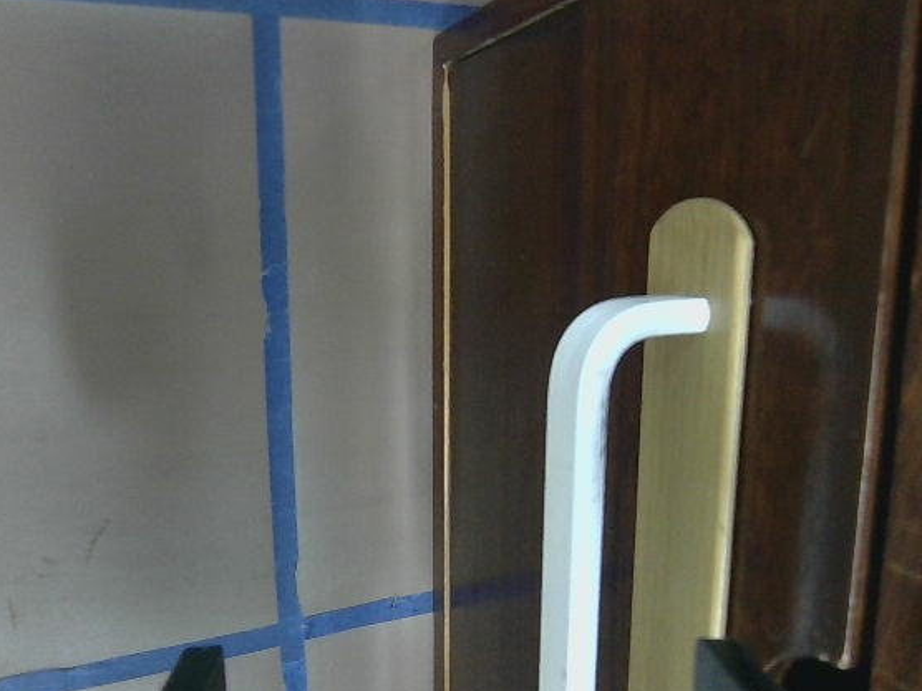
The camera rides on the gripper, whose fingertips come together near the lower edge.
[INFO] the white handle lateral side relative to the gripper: right
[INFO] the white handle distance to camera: 15.6 cm
